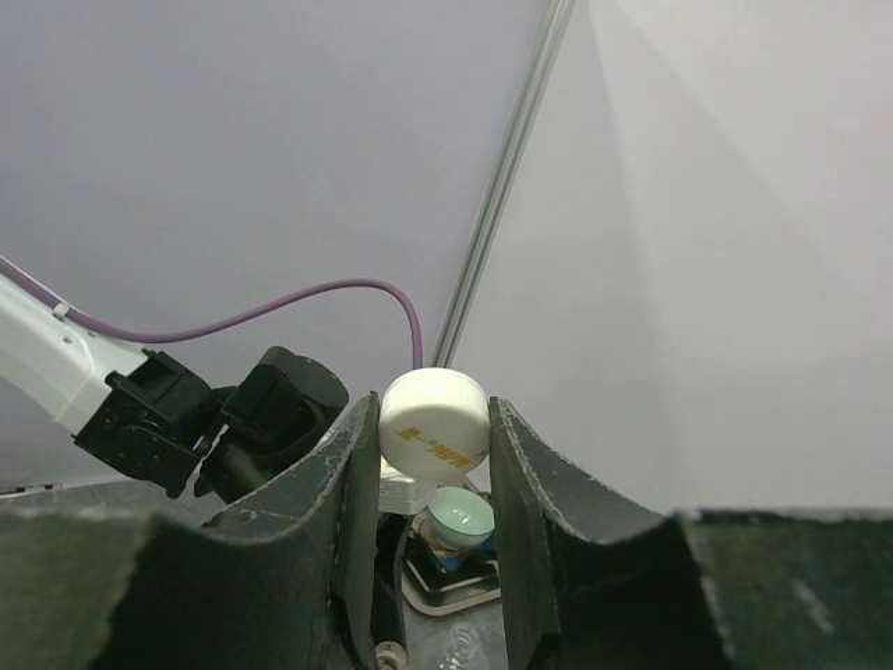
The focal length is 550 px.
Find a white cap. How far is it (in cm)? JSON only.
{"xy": [436, 415], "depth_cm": 13.0}
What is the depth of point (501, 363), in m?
1.006
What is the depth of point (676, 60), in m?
0.768
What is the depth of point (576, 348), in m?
0.879
